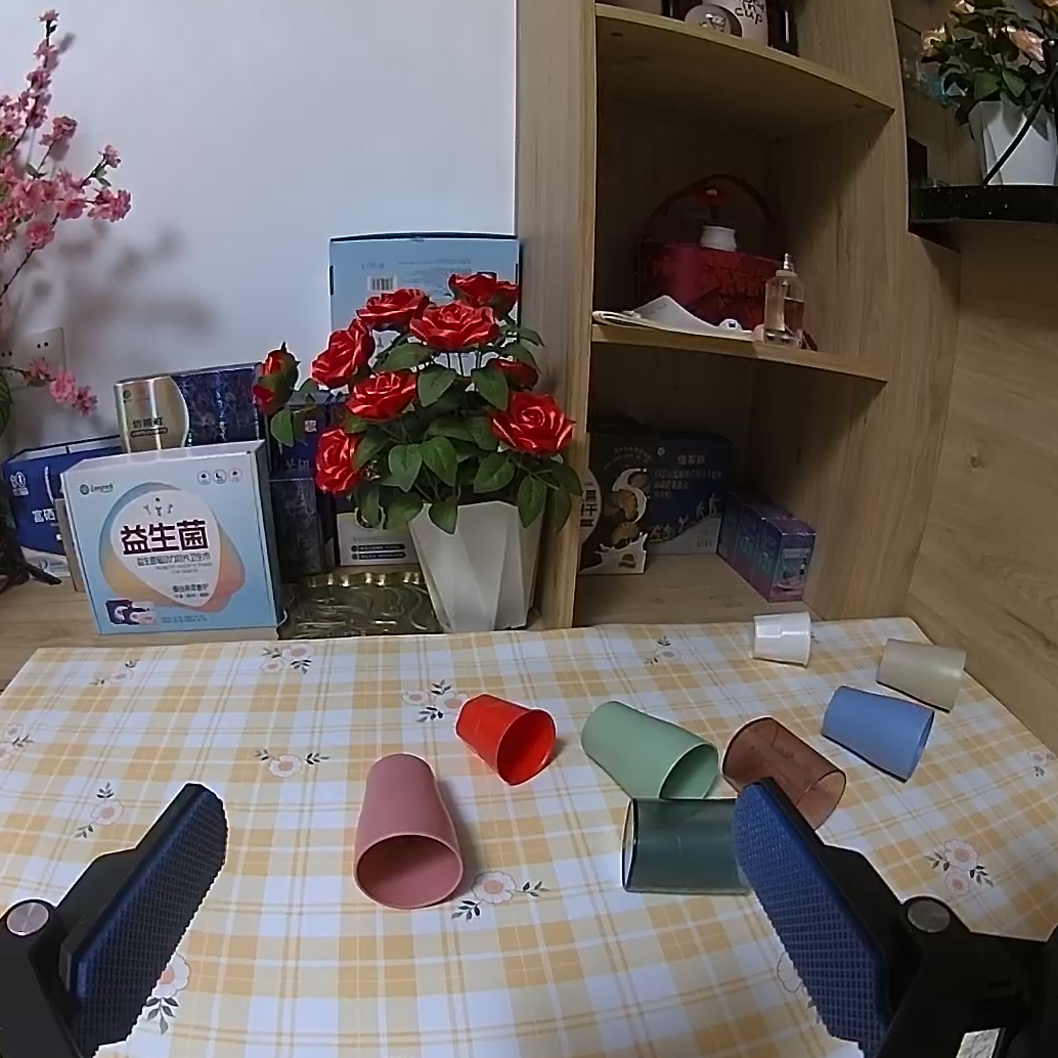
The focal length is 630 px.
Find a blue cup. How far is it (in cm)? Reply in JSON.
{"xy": [886, 730], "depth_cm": 49.3}
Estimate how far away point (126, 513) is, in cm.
71.2
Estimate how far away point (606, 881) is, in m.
0.424
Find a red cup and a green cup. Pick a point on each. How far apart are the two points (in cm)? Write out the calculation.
Red cup: pixel (511, 735), depth ≈ 54.4 cm
Green cup: pixel (647, 753), depth ≈ 46.8 cm
Offset across the image ≈ 10.2 cm
Depth offset = 54.4 - 46.8 = 7.6 cm
Distance = √(offset across the image² + depth offset²) = √(10.2² + 7.6²) = 12.7 cm
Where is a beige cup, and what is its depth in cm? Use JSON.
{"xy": [920, 669], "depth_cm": 59.6}
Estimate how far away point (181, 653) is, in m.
0.698
